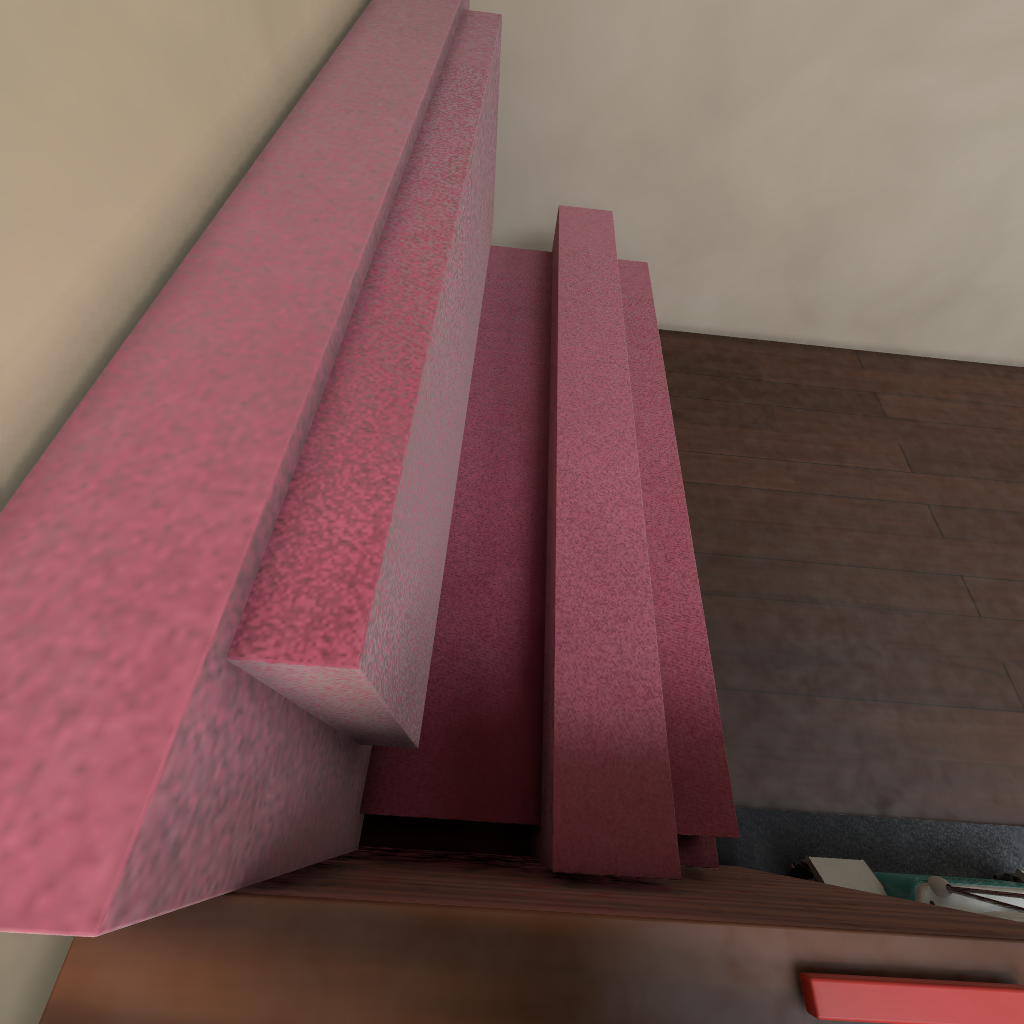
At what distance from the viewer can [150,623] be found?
0.246 metres

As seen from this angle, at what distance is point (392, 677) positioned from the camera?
1.200ft

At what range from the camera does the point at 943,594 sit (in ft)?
4.359

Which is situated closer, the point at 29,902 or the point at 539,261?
the point at 29,902

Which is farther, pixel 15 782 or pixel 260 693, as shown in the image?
pixel 260 693

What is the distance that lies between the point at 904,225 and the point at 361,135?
1.719 meters

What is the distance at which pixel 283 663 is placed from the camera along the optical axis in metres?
0.261

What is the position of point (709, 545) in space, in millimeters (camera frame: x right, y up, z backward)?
(550, -93, -1353)

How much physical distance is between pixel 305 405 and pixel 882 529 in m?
1.652

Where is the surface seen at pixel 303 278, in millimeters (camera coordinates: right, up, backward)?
(-172, 193, -401)

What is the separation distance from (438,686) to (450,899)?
1.278 ft

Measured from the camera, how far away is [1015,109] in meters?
1.235

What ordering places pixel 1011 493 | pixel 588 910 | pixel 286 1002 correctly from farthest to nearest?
pixel 1011 493 > pixel 588 910 > pixel 286 1002

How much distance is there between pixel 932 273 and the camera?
5.257ft

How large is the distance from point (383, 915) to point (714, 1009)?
0.198 m

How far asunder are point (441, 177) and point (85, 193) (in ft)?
1.139

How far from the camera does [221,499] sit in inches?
11.26

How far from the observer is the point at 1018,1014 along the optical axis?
10.98 inches

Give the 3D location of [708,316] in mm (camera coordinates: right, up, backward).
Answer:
(721, 717, -1783)

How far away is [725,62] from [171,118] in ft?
4.515

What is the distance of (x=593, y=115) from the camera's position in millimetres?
1295

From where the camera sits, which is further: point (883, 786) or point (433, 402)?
point (883, 786)

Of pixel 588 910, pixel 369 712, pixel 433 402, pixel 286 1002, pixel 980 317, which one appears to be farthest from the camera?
pixel 980 317
